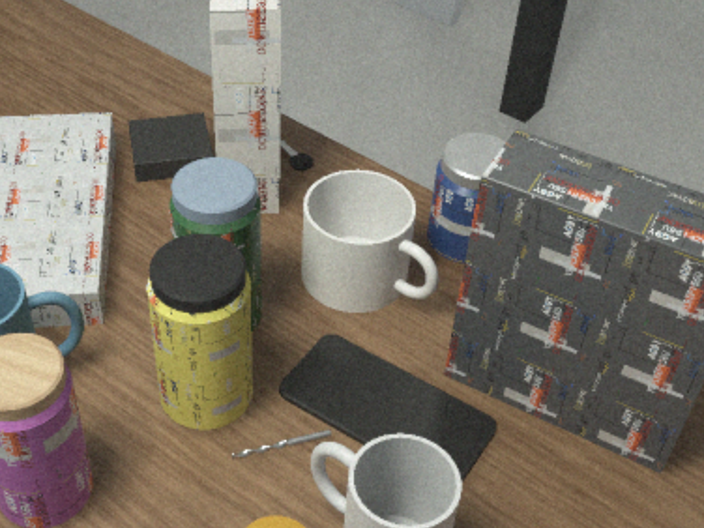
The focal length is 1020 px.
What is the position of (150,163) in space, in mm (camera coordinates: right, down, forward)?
(-189, -94, 949)

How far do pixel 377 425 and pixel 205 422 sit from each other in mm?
128

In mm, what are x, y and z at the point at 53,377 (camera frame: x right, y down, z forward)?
(-184, 70, 620)

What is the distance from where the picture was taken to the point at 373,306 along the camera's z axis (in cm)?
85.8

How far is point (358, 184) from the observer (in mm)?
876

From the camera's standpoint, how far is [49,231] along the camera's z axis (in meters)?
0.852

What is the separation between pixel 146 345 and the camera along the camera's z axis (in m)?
0.821

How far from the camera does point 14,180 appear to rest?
0.895m

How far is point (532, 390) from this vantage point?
0.777 m

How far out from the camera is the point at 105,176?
0.906 meters

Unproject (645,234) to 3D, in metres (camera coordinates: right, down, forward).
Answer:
(0.178, -0.018, 0.640)

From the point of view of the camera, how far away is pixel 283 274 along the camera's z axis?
0.887 m

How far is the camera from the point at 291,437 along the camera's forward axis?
30.18 inches
